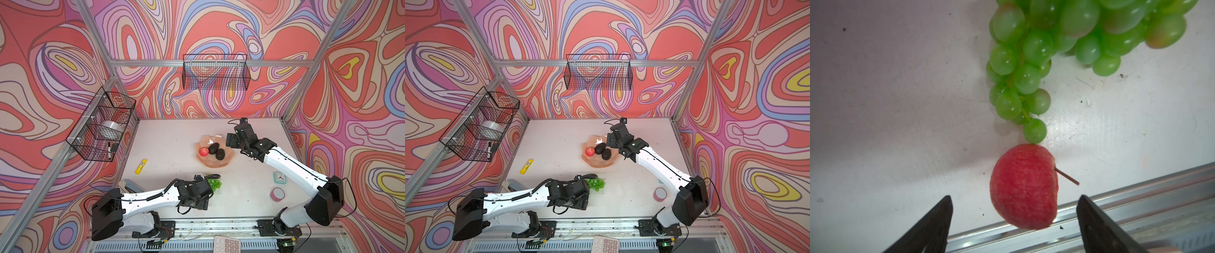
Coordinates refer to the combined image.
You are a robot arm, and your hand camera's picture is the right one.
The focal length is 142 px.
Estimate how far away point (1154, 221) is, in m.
0.183
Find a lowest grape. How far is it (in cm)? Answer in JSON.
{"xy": [1034, 133], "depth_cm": 10.8}
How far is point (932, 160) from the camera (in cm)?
13.0
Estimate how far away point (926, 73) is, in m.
0.112
